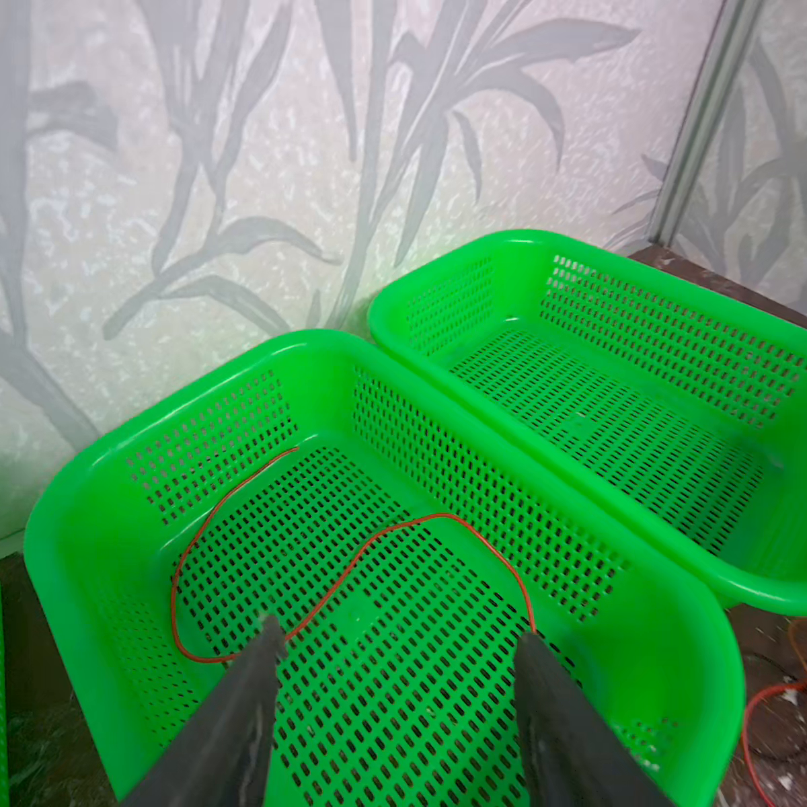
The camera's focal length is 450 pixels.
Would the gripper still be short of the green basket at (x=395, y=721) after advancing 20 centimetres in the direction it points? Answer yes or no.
No.
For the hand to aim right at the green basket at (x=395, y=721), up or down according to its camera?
It has to go down to point at the green basket at (x=395, y=721).
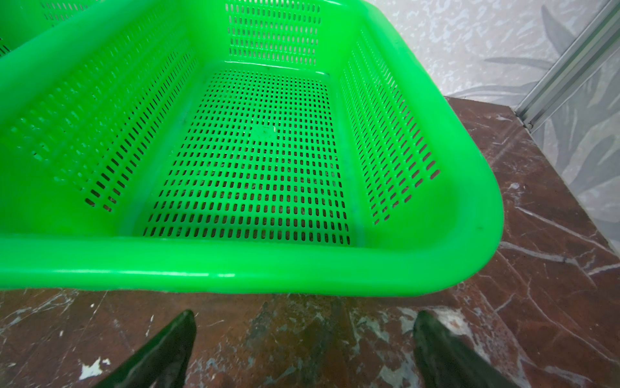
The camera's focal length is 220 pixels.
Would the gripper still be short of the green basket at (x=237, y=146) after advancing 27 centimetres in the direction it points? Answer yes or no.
No.
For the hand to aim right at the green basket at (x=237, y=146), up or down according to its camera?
It has to go up to point at the green basket at (x=237, y=146).
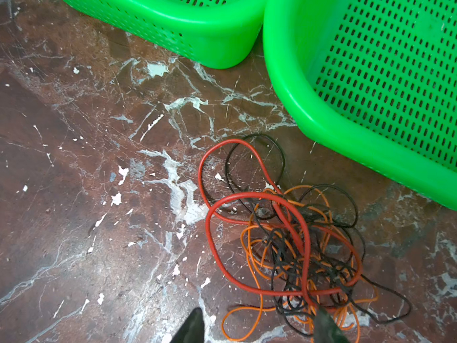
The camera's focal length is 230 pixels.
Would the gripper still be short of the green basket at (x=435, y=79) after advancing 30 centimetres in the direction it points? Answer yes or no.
No.
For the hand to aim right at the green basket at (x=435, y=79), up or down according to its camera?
It has to go up to point at the green basket at (x=435, y=79).
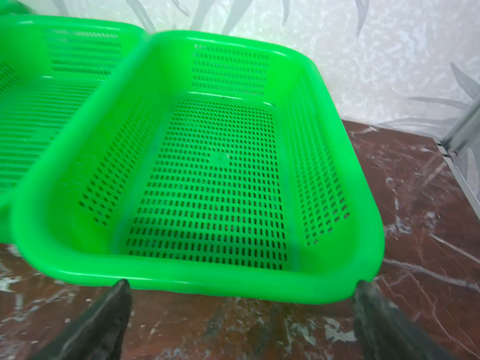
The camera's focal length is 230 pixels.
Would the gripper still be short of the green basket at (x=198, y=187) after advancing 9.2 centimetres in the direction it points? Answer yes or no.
Yes.
